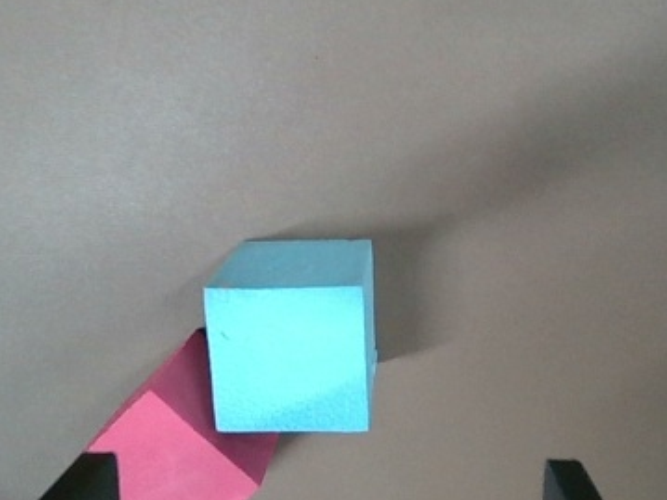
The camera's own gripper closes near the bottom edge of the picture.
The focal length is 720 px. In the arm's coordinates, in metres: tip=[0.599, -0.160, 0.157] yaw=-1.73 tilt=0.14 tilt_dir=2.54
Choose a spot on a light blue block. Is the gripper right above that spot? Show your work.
Light blue block: at (294, 361)
Where the gripper would land: (366, 333)
Error right in the image ≈ -0.027 m
Error up in the image ≈ -0.011 m
Image right, in the arm's axes = (cos(yaw), sin(yaw)) = (cos(-1.73), sin(-1.73)) = (-0.159, -0.987)
Image up, in the arm's axes = (-sin(yaw), cos(yaw)) = (0.987, -0.159)
Move = error right · image right + error up · image up = -0.027 · (-0.159, -0.987) + (-0.011) · (0.987, -0.159) = (-0.007, 0.028) m
Goal = tip + move = (0.599, -0.160) + (-0.007, 0.028) = (0.592, -0.132) m
Length of the move = √((-0.007)² + 0.028²) = 0.029 m
Lined up (within 0.02 m)? 0.029 ≥ 0.02, so no
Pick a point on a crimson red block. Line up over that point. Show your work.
Crimson red block: at (177, 476)
Where the gripper would land: (366, 333)
Error right in the image ≈ -0.077 m
Error up in the image ≈ -0.063 m
Image right, in the arm's axes = (cos(yaw), sin(yaw)) = (cos(-1.73), sin(-1.73)) = (-0.159, -0.987)
Image up, in the arm's axes = (-sin(yaw), cos(yaw)) = (0.987, -0.159)
Move = error right · image right + error up · image up = -0.077 · (-0.159, -0.987) + (-0.063) · (0.987, -0.159) = (-0.050, 0.086) m
Goal = tip + move = (0.599, -0.160) + (-0.050, 0.086) = (0.549, -0.074) m
Length of the move = √((-0.050)² + 0.086²) = 0.099 m
Lined up to begin with (within 0.02 m)? 0.099 ≥ 0.02, so no
